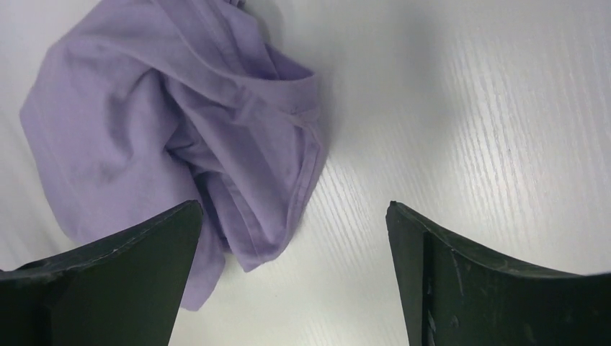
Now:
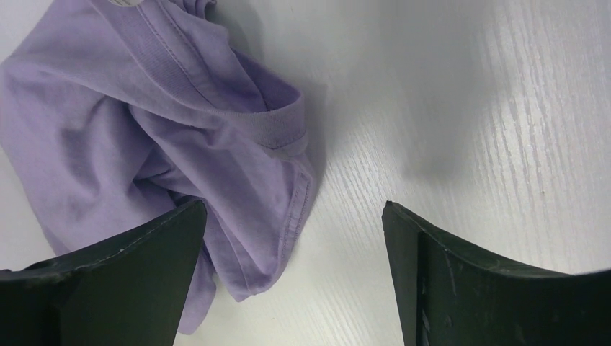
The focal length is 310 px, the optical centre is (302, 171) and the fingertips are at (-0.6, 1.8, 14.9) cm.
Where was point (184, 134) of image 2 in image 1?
[211, 109]
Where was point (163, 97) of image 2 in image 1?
[200, 70]
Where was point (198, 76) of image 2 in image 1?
[231, 55]
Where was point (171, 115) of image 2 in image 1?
[203, 89]
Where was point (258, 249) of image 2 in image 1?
[268, 219]
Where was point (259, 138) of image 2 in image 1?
[281, 104]
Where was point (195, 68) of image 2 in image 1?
[229, 49]
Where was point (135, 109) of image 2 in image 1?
[172, 84]
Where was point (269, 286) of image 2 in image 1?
[278, 254]
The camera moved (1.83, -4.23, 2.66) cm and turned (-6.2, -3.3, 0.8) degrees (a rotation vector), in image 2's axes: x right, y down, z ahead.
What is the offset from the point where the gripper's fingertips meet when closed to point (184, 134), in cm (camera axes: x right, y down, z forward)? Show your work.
Match in image 1: (211, 109)
Lens distortion: small
Without the rotation = (211, 109) rotated by (6.2, 3.3, -0.8) degrees = (227, 76)
Disparity in y = 76 - 134 = -58 px
Pixels from centre = 76 - 171 = -95 px
Depth = (focal length * move down - pixels from centre * move ahead) / disparity = (310 * (-4.23) - (-95) * 2.66) / (-58) = (-1311.3 - (-252.7)) / (-58) = -1058.6 / (-58) = 18.3 cm
Right of the camera = (x - centre x) * depth / focal length = (184 - 302) * 18.3 / 310 = -7.0 cm
Down from the camera = (y - centre y) * depth / focal length = (134 - 171) * 18.3 / 310 = -2.2 cm
From the fingertips = (right, down, depth) - fingertips = (-7.0, -2.2, 18.3) - (-0.6, 1.8, 14.9) = (-6.4, -4.0, 3.4) cm
Is that point where the fingertips would close? no
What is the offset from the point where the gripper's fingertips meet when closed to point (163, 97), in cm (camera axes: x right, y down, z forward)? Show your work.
Match in image 1: (200, 70)
Lens distortion: small
Without the rotation = (200, 70) rotated by (6.2, 3.3, -0.8) degrees = (214, 35)
Disparity in y = 35 - 97 = -62 px
Pixels from centre = 35 - 171 = -136 px
Depth = (focal length * move down - pixels from centre * move ahead) / disparity = (310 * (-4.23) - (-136) * 2.66) / (-62) = (-1311.3 - (-361.76)) / (-62) = -949.54 / (-62) = 15.3 cm
Right of the camera = (x - centre x) * depth / focal length = (163 - 302) * 15.3 / 310 = -6.9 cm
Down from the camera = (y - centre y) * depth / focal length = (97 - 171) * 15.3 / 310 = -3.7 cm
From the fingertips = (right, down, depth) - fingertips = (-6.9, -3.7, 15.3) - (-0.6, 1.8, 14.9) = (-6.3, -5.5, 0.4) cm
Is that point where the fingertips would close? no
